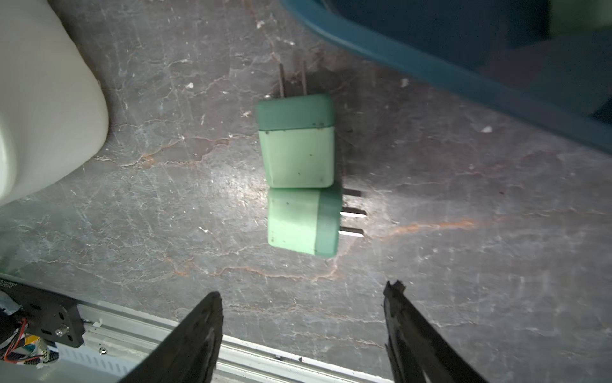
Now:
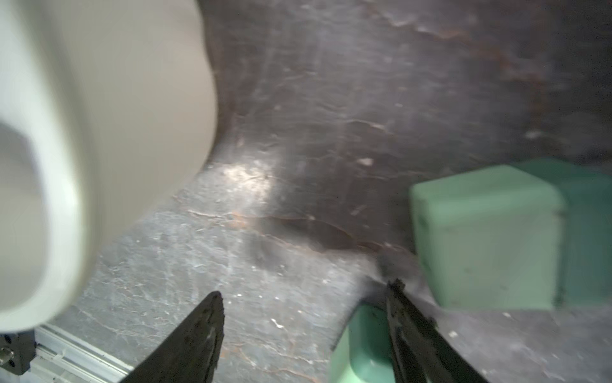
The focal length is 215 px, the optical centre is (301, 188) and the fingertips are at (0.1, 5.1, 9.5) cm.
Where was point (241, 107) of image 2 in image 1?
[117, 84]
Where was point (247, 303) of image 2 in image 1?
[180, 221]
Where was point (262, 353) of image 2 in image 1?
[207, 260]
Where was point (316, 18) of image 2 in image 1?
[127, 15]
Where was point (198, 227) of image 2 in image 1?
[130, 175]
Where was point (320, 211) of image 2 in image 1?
[184, 131]
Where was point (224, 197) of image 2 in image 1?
[134, 146]
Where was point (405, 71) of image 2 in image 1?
[179, 22]
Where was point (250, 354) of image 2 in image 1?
[201, 264]
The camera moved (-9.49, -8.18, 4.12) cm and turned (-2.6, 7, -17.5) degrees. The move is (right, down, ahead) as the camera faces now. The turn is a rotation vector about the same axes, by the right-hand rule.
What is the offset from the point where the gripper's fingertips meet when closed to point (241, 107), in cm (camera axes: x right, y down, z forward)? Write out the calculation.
Match in image 1: (117, 84)
Lens distortion: small
Corrected for the turn = (117, 84) rotated by (2.6, -7, 17.5) degrees = (109, -4)
Shift in x = 109 - 241 = -132 px
Pixels from centre = 109 - 301 = -192 px
Depth = (focal length · move right - pixels from centre · move ahead) / shift = (215 · (-9.49) - (-192) · 4.12) / (-132) = (-2040.35 - (-791.04)) / (-132) = -1249.31 / (-132) = 9.5 cm
Right of the camera ≈ -2.7 cm
Down from the camera ≈ -3.3 cm
From the fingertips = (right, down, depth) - fingertips = (-2.7, -3.3, 9.5) - (0.1, 5.1, 9.5) = (-2.8, -8.4, 0.0) cm
Is that point where the fingertips would close? no
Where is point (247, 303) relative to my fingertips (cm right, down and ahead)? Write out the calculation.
Match in image 1: (180, 221)
Lens distortion: small
Corrected for the turn = (180, 221) rotated by (2.6, -7, 17.5) degrees = (140, 168)
Shift in y = 168 - 303 = -135 px
Pixels from centre = 168 - 188 = -20 px
Depth = (focal length · move down - pixels from centre · move ahead) / shift = (215 · (-8.18) - (-20) · 4.12) / (-135) = (-1758.7 - (-82.4)) / (-135) = -1676.3 / (-135) = 12.4 cm
Right of the camera ≈ -3.1 cm
Down from the camera ≈ 6.2 cm
From the fingertips = (right, down, depth) - fingertips = (-3.1, 6.2, 12.4) - (0.1, 5.1, 9.5) = (-3.2, 1.1, 2.9) cm
Is that point where the fingertips would close? no
